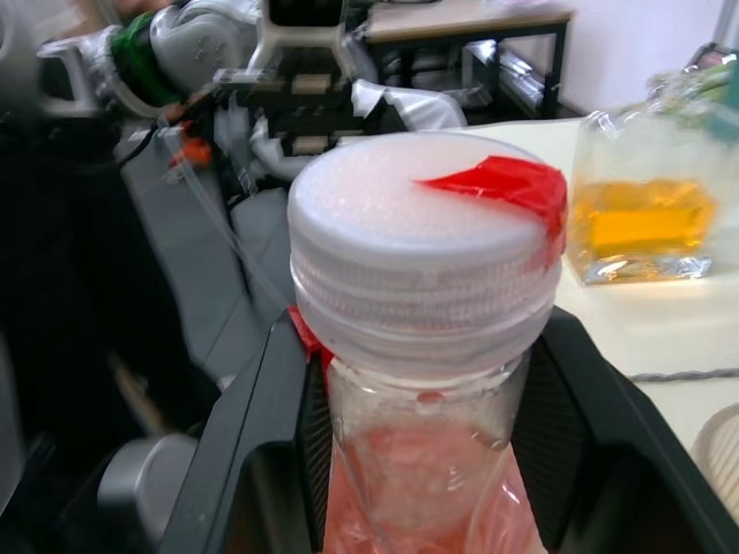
Prompt: What is the depth value of the point at 291,57?
Response: 9.1 inches

Prompt: Hey, which is nearer the camera, the point at 710,283 or the point at 412,397?
Response: the point at 412,397

Prompt: What's the z-distance of the point at 554,267 from the camera?
Response: 2.4 inches

Prompt: Could you estimate how far the point at 607,398 is from the camera?
Response: 2.4 inches

Prompt: How far is the point at 218,19 from where the picture was taken?
Response: 11.2 inches

Prompt: I need the actual distance from the point at 710,283 to the point at 412,397, not the on-screen one.
Response: 15.4 inches

